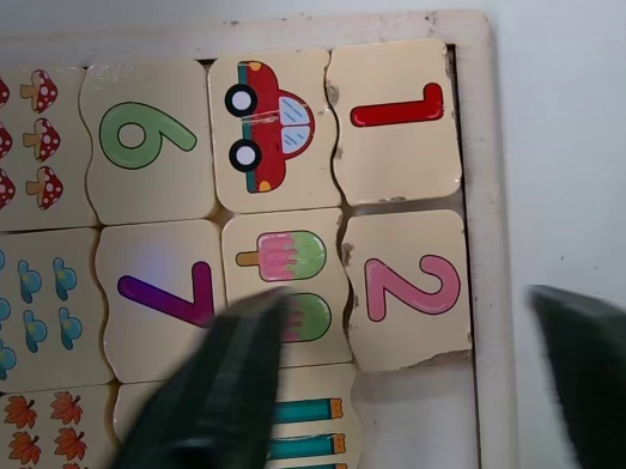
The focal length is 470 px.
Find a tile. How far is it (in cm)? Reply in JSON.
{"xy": [273, 119], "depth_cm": 10.7}
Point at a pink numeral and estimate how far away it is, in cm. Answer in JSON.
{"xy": [382, 280], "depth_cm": 11.0}
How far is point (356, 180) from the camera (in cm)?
10.8
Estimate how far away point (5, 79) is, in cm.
10.6
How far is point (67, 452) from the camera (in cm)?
10.9
